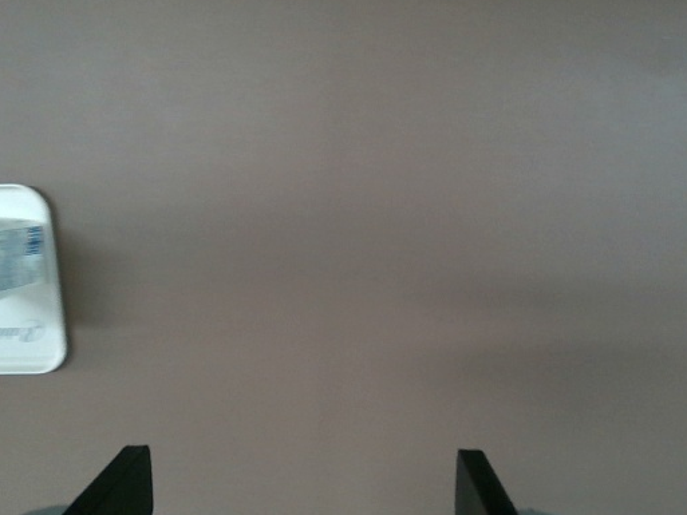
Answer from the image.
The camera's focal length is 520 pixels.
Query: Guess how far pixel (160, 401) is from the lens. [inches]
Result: 24.4 inches
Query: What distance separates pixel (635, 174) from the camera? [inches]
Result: 22.5 inches
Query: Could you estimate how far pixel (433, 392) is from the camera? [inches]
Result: 24.2 inches
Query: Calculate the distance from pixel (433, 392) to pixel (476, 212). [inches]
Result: 8.6 inches
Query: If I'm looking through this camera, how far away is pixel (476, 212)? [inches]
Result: 22.8 inches
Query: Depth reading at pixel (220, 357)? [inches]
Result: 24.0 inches
